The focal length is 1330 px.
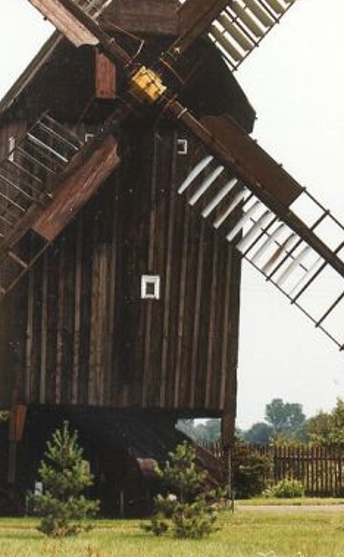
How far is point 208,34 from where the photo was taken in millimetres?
19285

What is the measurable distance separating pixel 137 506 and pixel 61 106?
226 inches

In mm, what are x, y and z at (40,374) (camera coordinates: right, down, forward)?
(-1744, 1267, 17631)

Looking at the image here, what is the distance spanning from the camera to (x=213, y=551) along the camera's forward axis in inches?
597

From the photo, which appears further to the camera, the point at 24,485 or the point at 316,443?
the point at 316,443

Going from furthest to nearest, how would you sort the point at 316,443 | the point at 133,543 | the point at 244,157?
1. the point at 316,443
2. the point at 244,157
3. the point at 133,543

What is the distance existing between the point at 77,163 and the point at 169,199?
139cm

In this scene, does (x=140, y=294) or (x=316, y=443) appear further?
(x=316, y=443)

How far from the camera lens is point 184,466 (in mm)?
17306

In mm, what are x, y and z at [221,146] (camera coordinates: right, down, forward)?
(698, -1879, 19044)

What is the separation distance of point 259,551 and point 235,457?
7.45 m

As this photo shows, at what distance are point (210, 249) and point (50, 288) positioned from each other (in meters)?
2.32

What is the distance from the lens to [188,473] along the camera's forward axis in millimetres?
16963

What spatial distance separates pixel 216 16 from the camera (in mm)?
19216

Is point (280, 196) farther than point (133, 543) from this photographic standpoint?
Yes

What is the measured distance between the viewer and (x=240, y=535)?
664 inches

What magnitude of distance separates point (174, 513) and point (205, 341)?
10.1 ft

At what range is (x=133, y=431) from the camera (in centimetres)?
1783

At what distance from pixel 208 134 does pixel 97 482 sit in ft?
16.9

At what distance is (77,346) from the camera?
57.9ft

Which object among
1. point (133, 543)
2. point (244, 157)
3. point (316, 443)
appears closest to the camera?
point (133, 543)

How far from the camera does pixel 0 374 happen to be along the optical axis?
18046 mm

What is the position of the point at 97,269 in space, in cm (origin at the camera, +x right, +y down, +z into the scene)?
(-100, -12, 1800)
